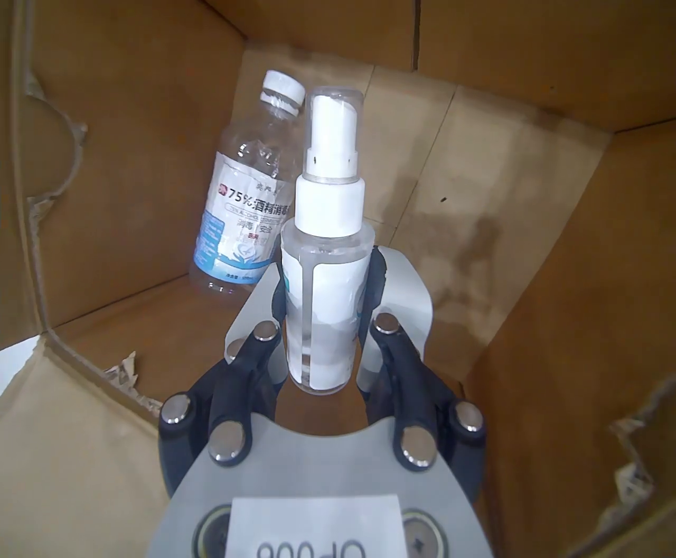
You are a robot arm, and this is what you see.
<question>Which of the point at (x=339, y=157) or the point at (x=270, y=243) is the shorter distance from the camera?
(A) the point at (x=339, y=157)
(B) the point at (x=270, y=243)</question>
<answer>(A)</answer>
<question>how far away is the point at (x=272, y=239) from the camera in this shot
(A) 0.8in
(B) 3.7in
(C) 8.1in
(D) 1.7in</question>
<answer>(C)</answer>
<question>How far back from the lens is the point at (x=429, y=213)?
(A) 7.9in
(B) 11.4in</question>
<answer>(A)</answer>
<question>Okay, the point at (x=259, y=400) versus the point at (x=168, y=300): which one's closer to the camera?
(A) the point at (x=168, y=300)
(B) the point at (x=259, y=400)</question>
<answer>(B)</answer>
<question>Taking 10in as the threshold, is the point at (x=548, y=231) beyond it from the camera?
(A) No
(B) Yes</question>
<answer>(A)</answer>
